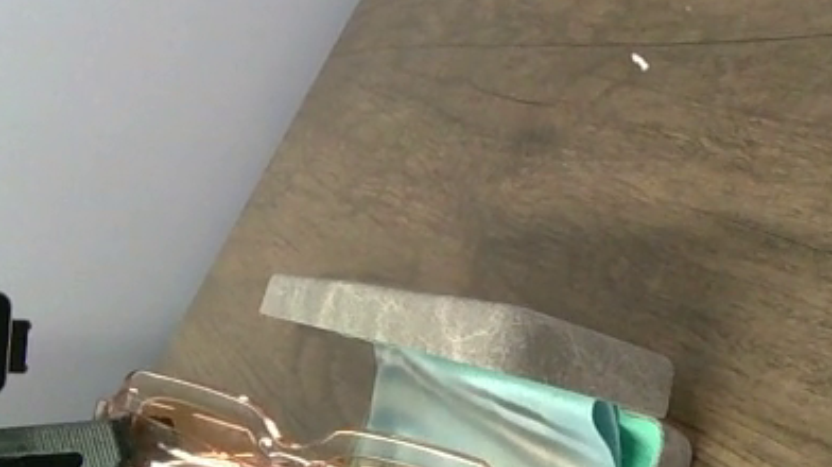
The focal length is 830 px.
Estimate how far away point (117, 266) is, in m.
0.665
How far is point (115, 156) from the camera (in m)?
0.648
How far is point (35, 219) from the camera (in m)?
0.627
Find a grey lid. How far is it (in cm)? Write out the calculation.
Location: (501, 336)
Endpoints: (463, 362), (479, 301)
Size in the image = √((479 − 463)² + (362 − 301)²) = 63 px
Physical size ≈ 1.6 cm
Depth = focal length × physical size / size in the image = 830 × 1.6 / 63 = 21.1 cm
